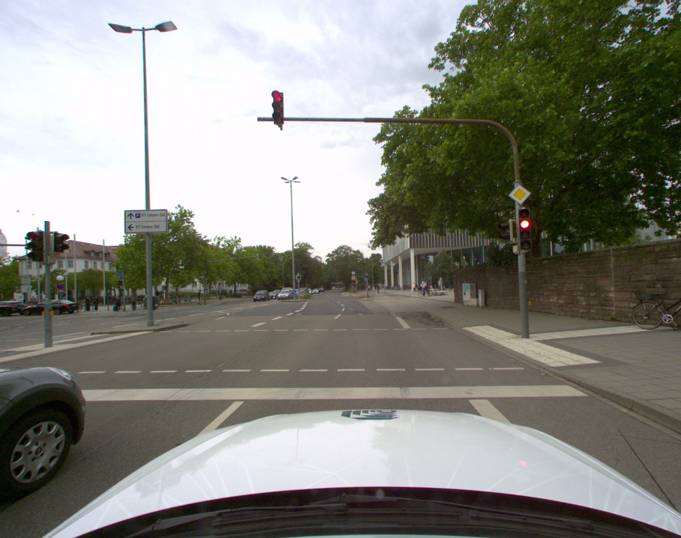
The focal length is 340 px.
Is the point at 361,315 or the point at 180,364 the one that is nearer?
the point at 180,364

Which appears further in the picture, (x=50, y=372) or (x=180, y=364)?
(x=180, y=364)

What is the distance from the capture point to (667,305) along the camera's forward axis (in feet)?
27.1

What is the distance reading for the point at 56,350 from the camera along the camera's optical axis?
358 inches

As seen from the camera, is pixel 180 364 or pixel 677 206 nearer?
pixel 180 364

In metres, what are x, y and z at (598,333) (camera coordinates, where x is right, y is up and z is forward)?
(6.66, -1.63, 8.18)

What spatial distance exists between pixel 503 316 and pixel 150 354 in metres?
12.3

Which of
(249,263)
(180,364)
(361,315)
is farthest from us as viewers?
(249,263)

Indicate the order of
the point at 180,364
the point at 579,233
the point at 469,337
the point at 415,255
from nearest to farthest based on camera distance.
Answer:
the point at 180,364 → the point at 469,337 → the point at 579,233 → the point at 415,255

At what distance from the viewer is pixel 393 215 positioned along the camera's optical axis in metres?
18.4

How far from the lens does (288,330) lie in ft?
39.7

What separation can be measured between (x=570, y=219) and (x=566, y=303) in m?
3.78

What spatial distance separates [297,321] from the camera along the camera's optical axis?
1531cm

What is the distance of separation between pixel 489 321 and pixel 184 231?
3951 centimetres

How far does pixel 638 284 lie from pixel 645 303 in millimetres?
829

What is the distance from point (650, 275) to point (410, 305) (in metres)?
15.9

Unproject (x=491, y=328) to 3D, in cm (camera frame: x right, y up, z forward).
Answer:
(491, -192, 1057)

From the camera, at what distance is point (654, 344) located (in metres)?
6.47

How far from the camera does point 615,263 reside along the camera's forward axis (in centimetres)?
981

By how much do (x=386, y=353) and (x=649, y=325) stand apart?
24.3 feet

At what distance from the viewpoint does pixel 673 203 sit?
14.0m

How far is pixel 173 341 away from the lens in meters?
10.2

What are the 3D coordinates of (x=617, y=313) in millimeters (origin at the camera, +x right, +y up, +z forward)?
(8536, -1347, 9758)
